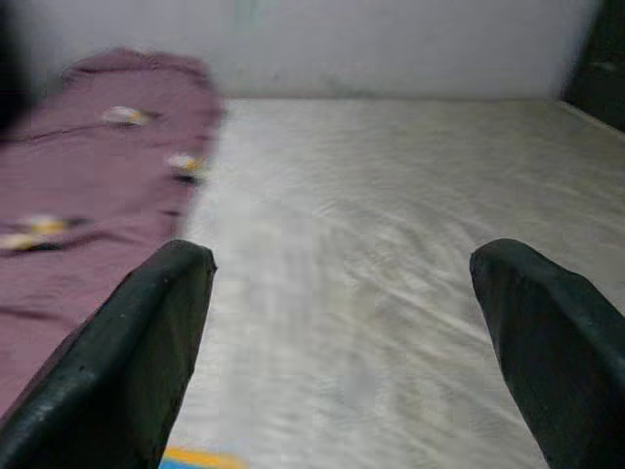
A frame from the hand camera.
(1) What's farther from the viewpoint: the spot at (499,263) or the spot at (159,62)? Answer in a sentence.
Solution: Comparing the spot at (499,263) with the spot at (159,62), the object at greater depth is the spot at (159,62).
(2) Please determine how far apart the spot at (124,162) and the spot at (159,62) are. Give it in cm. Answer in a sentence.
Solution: The segment joining the spot at (124,162) and the spot at (159,62) has a length of 50.0 cm.
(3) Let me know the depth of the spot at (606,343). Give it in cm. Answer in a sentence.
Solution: From where the picture was taken, the spot at (606,343) is about 6.2 cm away.
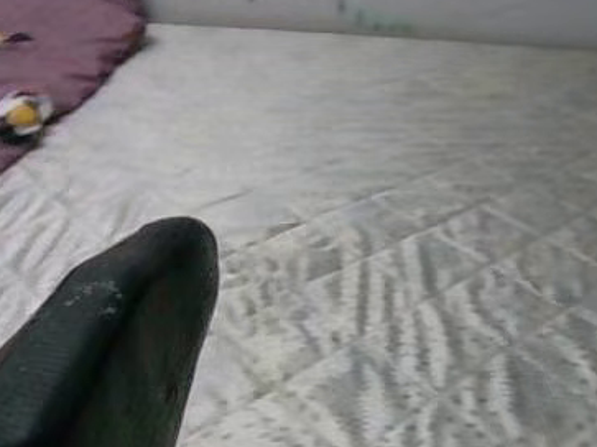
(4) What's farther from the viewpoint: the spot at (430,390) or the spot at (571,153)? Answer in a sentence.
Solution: Comparing the spot at (430,390) with the spot at (571,153), the object at greater depth is the spot at (571,153).
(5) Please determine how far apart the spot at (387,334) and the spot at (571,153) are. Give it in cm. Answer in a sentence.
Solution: The segment joining the spot at (387,334) and the spot at (571,153) has a length of 47.5 cm.
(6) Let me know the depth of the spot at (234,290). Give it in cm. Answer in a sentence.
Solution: From where the picture was taken, the spot at (234,290) is about 68.8 cm away.
